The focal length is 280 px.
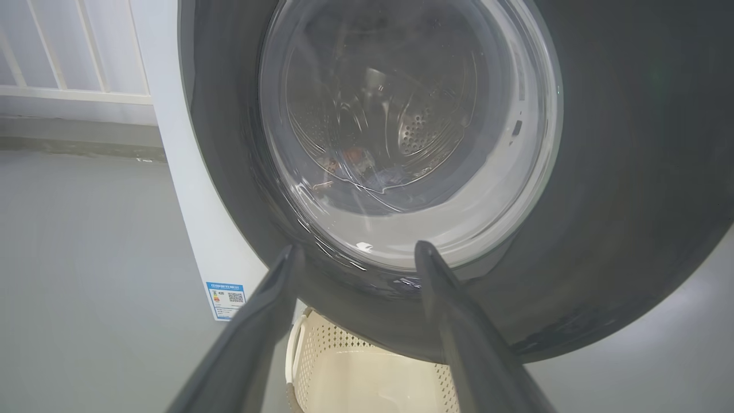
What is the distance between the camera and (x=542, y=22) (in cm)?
28.7

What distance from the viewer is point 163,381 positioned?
0.484m

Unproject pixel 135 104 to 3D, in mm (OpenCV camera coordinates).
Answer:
(-1019, -504, 1159)

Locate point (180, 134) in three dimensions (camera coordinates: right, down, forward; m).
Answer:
(-0.253, -0.115, 0.362)

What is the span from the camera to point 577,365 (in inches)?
24.23

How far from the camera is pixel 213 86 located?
0.308 m

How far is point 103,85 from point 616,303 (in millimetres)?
1631

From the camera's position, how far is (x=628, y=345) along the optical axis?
67.8 cm

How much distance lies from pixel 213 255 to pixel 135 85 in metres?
1.071

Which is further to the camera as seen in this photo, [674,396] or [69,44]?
[69,44]

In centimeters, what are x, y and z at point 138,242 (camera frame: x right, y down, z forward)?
(-66.4, 6.4, 77.4)

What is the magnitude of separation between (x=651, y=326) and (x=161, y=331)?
1233 mm

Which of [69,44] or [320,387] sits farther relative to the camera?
[69,44]

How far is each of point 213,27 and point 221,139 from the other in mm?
118

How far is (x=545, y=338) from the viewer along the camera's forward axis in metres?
0.246

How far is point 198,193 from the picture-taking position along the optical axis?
1.347ft

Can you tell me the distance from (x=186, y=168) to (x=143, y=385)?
404mm

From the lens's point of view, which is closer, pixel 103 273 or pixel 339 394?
pixel 339 394

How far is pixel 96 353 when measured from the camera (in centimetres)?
50.7

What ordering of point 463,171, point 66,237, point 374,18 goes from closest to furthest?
1. point 374,18
2. point 463,171
3. point 66,237

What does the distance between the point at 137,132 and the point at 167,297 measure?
0.993m

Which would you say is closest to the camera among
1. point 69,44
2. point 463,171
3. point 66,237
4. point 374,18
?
point 374,18

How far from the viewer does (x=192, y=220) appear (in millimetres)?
437
